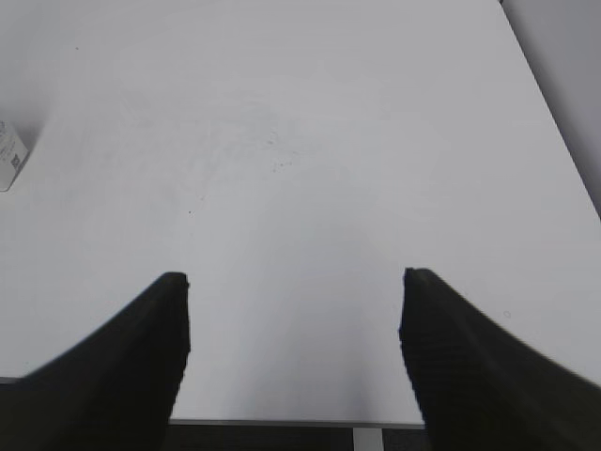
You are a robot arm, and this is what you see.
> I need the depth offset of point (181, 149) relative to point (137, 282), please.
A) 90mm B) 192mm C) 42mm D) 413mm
A) 90mm
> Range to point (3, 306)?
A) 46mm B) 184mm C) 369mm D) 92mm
C) 369mm
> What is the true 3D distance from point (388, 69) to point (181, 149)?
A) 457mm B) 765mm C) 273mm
C) 273mm
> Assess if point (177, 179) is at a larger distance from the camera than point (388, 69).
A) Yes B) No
B) No
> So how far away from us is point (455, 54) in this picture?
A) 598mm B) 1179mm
A) 598mm
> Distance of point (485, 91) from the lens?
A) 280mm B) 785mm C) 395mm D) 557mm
D) 557mm
